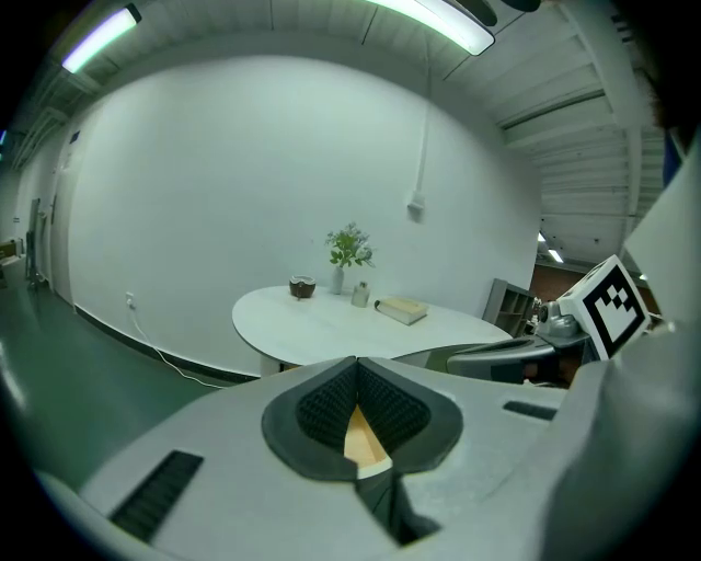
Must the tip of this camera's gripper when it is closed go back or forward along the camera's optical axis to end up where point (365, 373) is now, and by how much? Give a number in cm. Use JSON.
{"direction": "back", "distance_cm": 2.0}

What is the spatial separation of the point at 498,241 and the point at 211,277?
2.100 metres

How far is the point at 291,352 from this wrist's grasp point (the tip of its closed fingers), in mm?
242

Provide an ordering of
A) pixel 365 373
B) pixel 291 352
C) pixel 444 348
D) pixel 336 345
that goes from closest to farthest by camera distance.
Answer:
pixel 365 373, pixel 291 352, pixel 336 345, pixel 444 348

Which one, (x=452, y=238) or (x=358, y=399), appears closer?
(x=358, y=399)

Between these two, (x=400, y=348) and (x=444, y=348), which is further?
(x=444, y=348)

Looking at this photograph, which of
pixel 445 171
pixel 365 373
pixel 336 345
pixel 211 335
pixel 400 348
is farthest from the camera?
pixel 445 171

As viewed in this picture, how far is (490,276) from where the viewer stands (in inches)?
47.46

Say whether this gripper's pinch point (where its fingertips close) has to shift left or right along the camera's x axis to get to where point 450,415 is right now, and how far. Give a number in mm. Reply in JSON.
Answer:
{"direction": "right", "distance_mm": 25}

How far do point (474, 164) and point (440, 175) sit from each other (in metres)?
0.432

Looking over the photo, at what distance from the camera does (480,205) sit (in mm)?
1039

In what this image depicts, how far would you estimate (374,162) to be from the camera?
2.618ft

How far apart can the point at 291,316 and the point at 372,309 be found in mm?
327

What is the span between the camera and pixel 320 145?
0.713 meters

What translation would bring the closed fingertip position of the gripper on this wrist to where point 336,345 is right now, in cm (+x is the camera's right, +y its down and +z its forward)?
(-4.5, 10.0, 24.5)

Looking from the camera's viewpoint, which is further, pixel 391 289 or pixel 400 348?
pixel 391 289

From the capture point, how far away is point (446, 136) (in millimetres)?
867

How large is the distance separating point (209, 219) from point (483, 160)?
195.4 cm

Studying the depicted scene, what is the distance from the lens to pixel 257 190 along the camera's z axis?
689 millimetres

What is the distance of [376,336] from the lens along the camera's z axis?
436mm

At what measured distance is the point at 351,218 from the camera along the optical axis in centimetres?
83.1

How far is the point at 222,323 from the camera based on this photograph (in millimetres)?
766

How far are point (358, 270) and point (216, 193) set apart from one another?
0.853m

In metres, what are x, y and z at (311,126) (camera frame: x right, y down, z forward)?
(-0.220, -0.801, 0.679)

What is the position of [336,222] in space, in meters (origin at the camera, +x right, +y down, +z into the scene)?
(-0.084, -0.280, 0.818)

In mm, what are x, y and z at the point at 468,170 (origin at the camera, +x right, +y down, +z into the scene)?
(858, -804, 958)

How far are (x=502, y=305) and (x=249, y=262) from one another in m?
1.980
